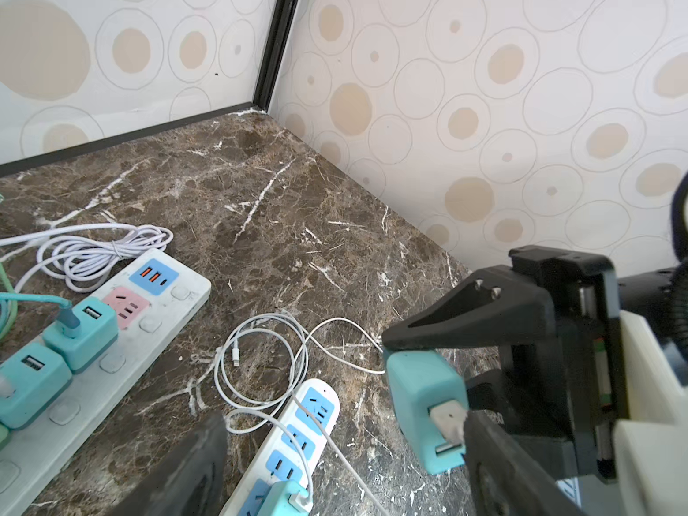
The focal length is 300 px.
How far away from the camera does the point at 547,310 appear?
0.421ft

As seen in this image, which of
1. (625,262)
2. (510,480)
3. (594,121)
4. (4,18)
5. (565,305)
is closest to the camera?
(510,480)

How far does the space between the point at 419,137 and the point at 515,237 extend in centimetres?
30.8

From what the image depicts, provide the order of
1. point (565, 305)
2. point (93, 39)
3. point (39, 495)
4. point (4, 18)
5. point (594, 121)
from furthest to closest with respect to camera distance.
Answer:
point (594, 121), point (93, 39), point (4, 18), point (39, 495), point (565, 305)

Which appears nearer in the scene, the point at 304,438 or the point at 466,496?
the point at 304,438

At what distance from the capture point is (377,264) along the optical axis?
54.1cm

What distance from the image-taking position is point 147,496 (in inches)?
2.45

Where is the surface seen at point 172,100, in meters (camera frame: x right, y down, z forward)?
(-0.310, -0.267, 0.537)

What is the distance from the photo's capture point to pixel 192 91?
1.853 feet

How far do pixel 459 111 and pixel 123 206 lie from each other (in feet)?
1.977

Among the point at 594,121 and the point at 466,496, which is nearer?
the point at 466,496

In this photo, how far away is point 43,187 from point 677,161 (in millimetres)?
946

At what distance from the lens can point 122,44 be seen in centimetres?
41.6

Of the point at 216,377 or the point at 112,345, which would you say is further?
the point at 216,377

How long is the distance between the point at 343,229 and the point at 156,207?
0.298m

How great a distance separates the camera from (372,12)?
0.577 m

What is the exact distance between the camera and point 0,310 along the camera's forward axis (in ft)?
0.874

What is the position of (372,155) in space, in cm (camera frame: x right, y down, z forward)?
(6.9, -23.3, 72.0)

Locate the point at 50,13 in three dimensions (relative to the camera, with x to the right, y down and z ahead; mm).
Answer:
(-329, -257, 333)

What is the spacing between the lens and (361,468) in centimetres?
32.3

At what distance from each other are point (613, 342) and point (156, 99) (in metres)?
0.650

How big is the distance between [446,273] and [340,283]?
0.271 metres

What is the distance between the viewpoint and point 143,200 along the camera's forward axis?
40.3 centimetres
